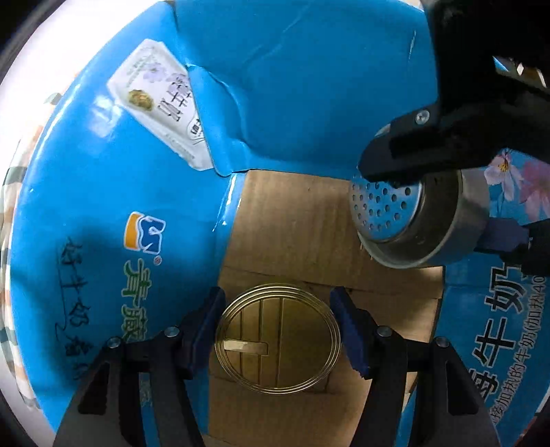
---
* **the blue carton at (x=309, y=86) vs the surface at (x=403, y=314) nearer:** The blue carton at (x=309, y=86).
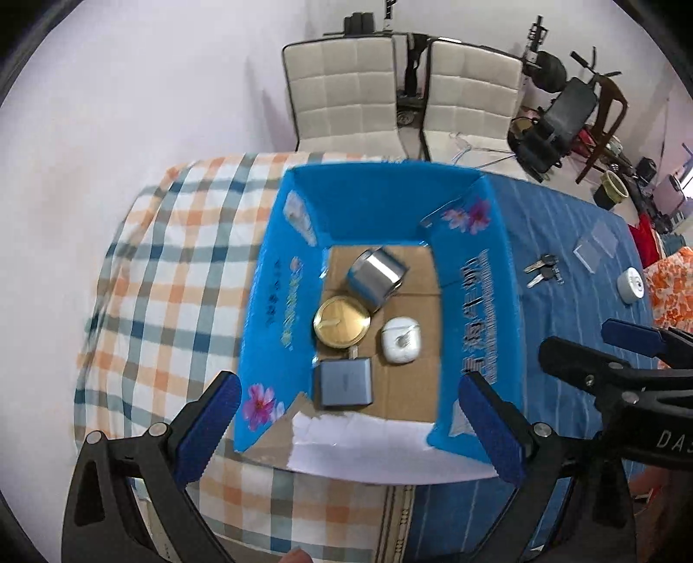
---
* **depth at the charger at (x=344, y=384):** 284 mm.
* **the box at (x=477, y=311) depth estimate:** 276 mm.
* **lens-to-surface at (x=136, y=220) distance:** 382 mm.
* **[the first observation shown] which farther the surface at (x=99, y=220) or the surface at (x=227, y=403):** The surface at (x=227, y=403).
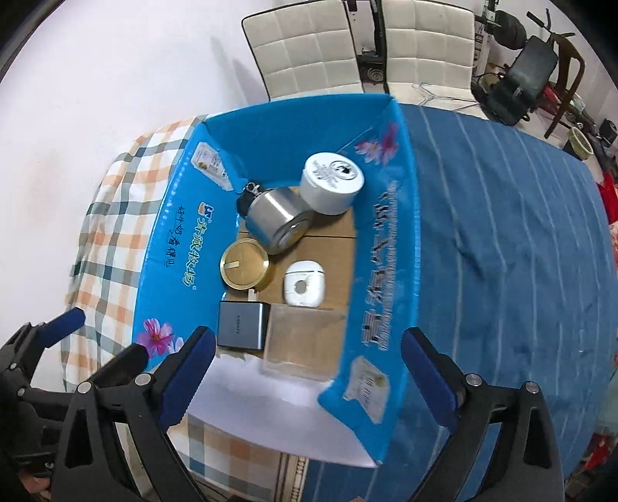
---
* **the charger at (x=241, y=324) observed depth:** 249 mm.
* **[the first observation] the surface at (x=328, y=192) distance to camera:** 136 mm.
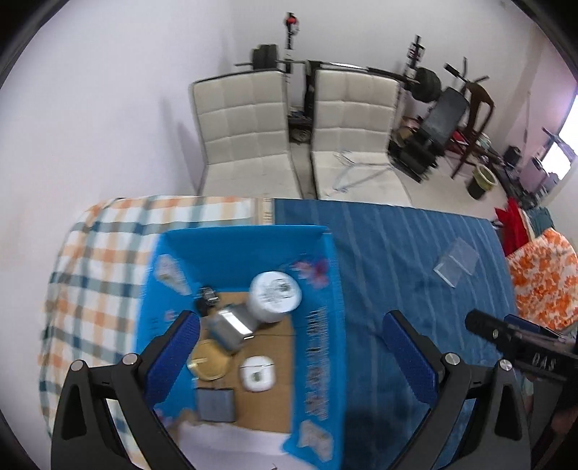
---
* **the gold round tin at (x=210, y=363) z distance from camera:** 284 mm.
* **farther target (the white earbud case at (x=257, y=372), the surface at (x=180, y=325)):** The white earbud case at (x=257, y=372).
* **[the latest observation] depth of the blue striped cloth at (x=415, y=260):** 396 mm.
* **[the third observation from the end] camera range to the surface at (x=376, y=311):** 348 mm.
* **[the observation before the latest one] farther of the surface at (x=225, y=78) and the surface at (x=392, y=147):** The surface at (x=225, y=78).
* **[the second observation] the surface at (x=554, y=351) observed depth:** 90 mm.
